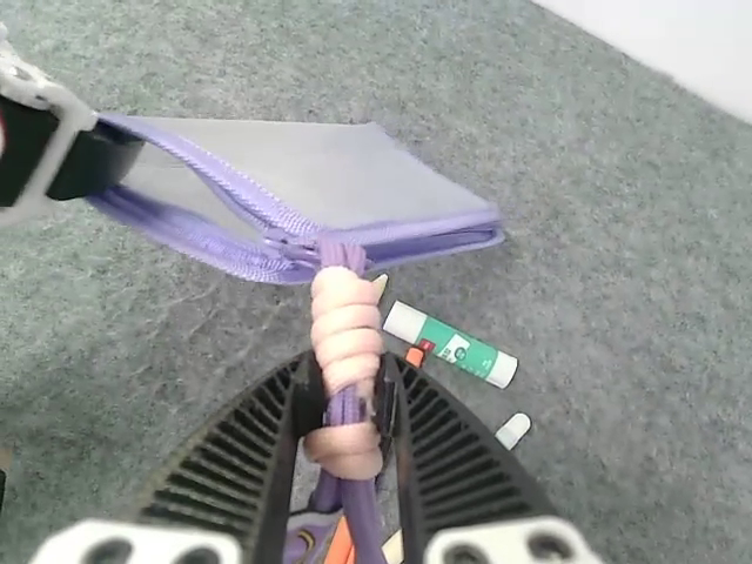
The span of the green-and-white glue stick from edge to edge is 1.9 cm.
The green-and-white glue stick at (408,323) and the small white cap at (518,425) sit about 8.7 cm from each other.
From where the picture was taken, the green-and-white glue stick is about 31.7 cm away.
